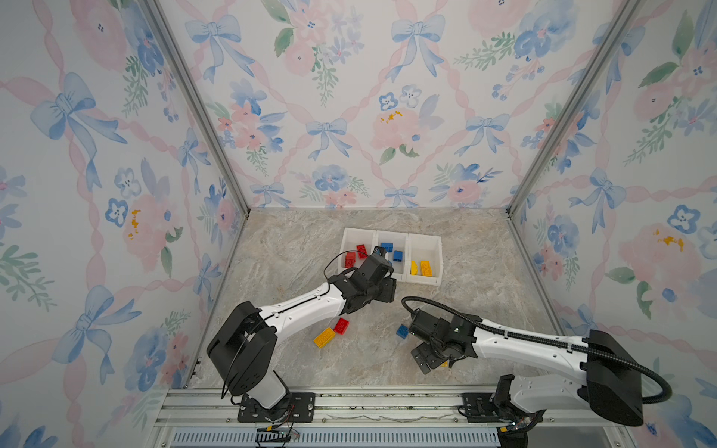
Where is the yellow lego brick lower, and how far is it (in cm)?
(327, 335), 86.7 cm
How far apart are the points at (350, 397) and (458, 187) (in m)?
0.894
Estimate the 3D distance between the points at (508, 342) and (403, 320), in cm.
43.1
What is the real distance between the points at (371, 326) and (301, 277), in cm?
31.2
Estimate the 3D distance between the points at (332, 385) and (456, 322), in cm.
42.7
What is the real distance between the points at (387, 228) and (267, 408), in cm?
76.1
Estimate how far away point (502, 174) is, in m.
1.131
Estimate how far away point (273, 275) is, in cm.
102.6
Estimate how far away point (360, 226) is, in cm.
117.3
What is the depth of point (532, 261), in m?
1.124
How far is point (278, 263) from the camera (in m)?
1.059
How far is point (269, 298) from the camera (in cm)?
97.0
